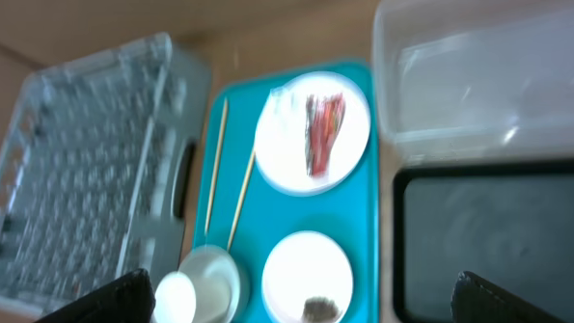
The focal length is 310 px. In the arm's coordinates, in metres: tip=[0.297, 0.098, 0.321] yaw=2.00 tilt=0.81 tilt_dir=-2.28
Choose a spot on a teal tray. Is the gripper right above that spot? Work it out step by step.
Teal tray: pixel (339, 212)
Spot straight below the gripper: (408, 272)
Gap right in the picture ~ -0.088 m
Gap up in the picture ~ 0.080 m
Picture right, in the arm's axes = (cos(yaw), sin(yaw)) = (cos(2.00), sin(2.00)) = (-0.416, 0.909)
Picture up, in the arm's axes = (-sin(yaw), cos(yaw)) = (-0.909, -0.416)
Move = gap right * picture right + gap up * picture up = -0.088 * (-0.416, 0.909) + 0.080 * (-0.909, -0.416) = (-0.036, -0.113) m
Target = tip + move = (0.297, 0.098) + (-0.036, -0.113) = (0.261, -0.015) m
Distance to move = sqrt((-0.036)**2 + (-0.113)**2) = 0.119 m
Lined up (within 0.02 m)? 0.119 >= 0.02, so no
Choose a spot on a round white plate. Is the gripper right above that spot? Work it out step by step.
Round white plate: pixel (281, 125)
Spot straight below the gripper: (408, 272)
Gap right in the picture ~ -0.180 m
Gap up in the picture ~ 0.225 m
Picture right, in the arm's axes = (cos(yaw), sin(yaw)) = (cos(2.00), sin(2.00)) = (-0.416, 0.909)
Picture up, in the arm's axes = (-sin(yaw), cos(yaw)) = (-0.909, -0.416)
Move = gap right * picture right + gap up * picture up = -0.180 * (-0.416, 0.909) + 0.225 * (-0.909, -0.416) = (-0.130, -0.257) m
Target = tip + move = (0.297, 0.098) + (-0.130, -0.257) = (0.167, -0.159) m
Distance to move = sqrt((-0.130)**2 + (-0.257)**2) = 0.288 m
Lined up (within 0.02 m)? 0.288 >= 0.02, so no
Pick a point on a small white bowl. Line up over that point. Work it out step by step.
Small white bowl: pixel (307, 270)
Spot straight below the gripper: (408, 272)
Gap right in the picture ~ -0.129 m
Gap up in the picture ~ 0.001 m
Picture right, in the arm's axes = (cos(yaw), sin(yaw)) = (cos(2.00), sin(2.00)) = (-0.416, 0.909)
Picture up, in the arm's axes = (-sin(yaw), cos(yaw)) = (-0.909, -0.416)
Move = gap right * picture right + gap up * picture up = -0.129 * (-0.416, 0.909) + 0.001 * (-0.909, -0.416) = (0.053, -0.118) m
Target = tip + move = (0.297, 0.098) + (0.053, -0.118) = (0.350, -0.020) m
Distance to move = sqrt(0.053**2 + (-0.118)**2) = 0.129 m
Lined up before moving (within 0.02 m)? 0.129 >= 0.02, so no
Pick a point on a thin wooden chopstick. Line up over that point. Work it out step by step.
Thin wooden chopstick: pixel (251, 160)
Spot straight below the gripper: (408, 272)
Gap right in the picture ~ -0.238 m
Gap up in the picture ~ 0.176 m
Picture right, in the arm's axes = (cos(yaw), sin(yaw)) = (cos(2.00), sin(2.00)) = (-0.416, 0.909)
Picture up, in the arm's axes = (-sin(yaw), cos(yaw)) = (-0.909, -0.416)
Move = gap right * picture right + gap up * picture up = -0.238 * (-0.416, 0.909) + 0.176 * (-0.909, -0.416) = (-0.061, -0.290) m
Target = tip + move = (0.297, 0.098) + (-0.061, -0.290) = (0.236, -0.192) m
Distance to move = sqrt((-0.061)**2 + (-0.290)**2) = 0.296 m
Lined up before moving (within 0.02 m)? 0.296 >= 0.02, so no
